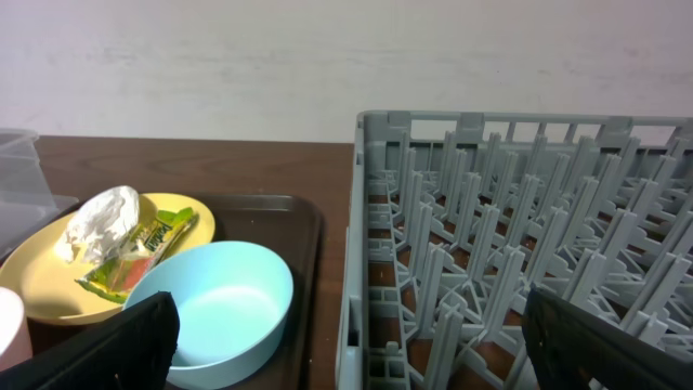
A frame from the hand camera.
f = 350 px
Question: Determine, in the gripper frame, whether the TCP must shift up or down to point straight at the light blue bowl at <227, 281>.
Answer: In gripper coordinates, pointing straight at the light blue bowl at <227, 281> requires the gripper to move down.

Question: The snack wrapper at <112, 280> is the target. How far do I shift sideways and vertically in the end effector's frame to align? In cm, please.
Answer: The alignment correction needed for the snack wrapper at <112, 280> in the end effector's frame is 20.5 cm left and 12.6 cm down.

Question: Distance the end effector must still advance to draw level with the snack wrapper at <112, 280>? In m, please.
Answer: 0.174 m or so.

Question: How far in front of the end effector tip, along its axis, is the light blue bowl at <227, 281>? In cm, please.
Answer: 17.4 cm along the approach axis.

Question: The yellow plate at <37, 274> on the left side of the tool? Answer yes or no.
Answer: Yes.

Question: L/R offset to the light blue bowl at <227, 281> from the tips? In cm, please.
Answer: 10.2 cm left to line up with the light blue bowl at <227, 281>.

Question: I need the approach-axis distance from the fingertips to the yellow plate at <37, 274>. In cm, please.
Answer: Roughly 19.2 cm ahead of the tips.

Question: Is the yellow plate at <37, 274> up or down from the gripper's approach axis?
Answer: To aim directly at the yellow plate at <37, 274>, the end effector must shift, in its own frame, down.

